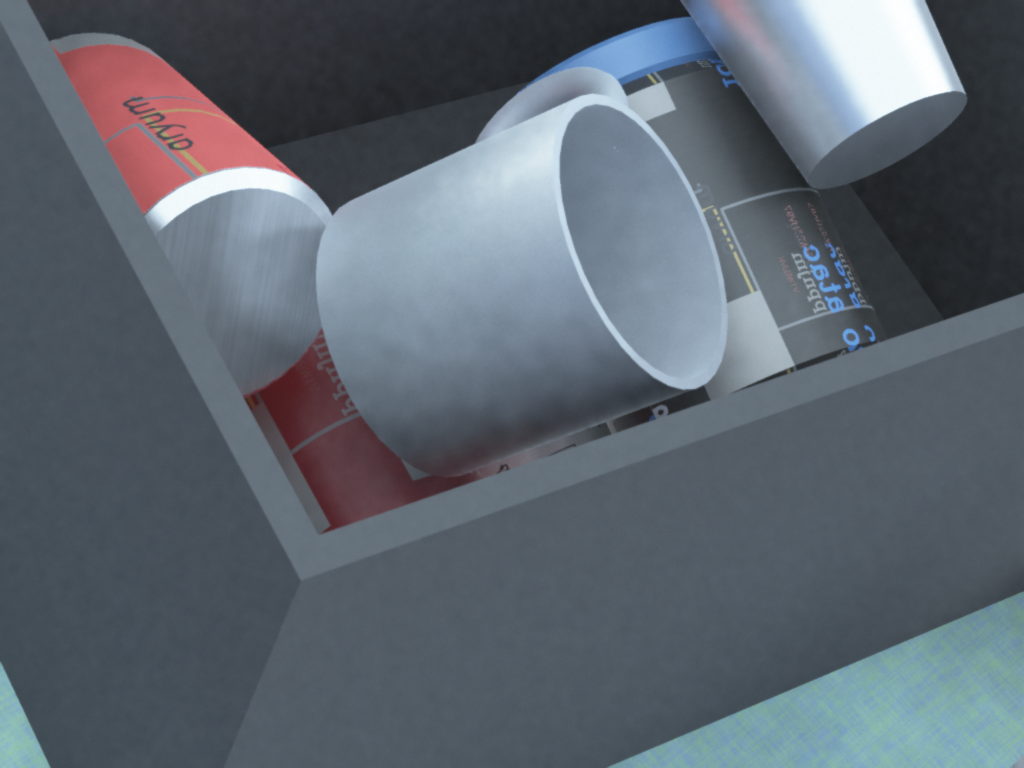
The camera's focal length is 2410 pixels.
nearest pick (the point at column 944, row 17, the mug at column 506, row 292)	The mug at column 506, row 292.
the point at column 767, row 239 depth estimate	70.4 cm.
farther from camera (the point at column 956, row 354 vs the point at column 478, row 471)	The point at column 478, row 471.
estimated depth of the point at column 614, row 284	70.0 cm.
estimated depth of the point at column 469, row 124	87.7 cm.
